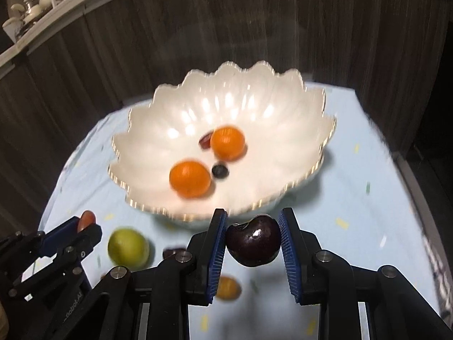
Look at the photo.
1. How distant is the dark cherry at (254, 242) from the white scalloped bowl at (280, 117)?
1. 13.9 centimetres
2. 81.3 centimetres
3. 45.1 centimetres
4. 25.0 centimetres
4.
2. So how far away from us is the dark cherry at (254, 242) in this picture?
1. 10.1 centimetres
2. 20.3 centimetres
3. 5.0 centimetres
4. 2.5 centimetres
1.
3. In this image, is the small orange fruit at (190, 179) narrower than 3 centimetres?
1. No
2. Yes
1.
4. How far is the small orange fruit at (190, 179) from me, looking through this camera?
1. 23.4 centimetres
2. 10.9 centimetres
1.
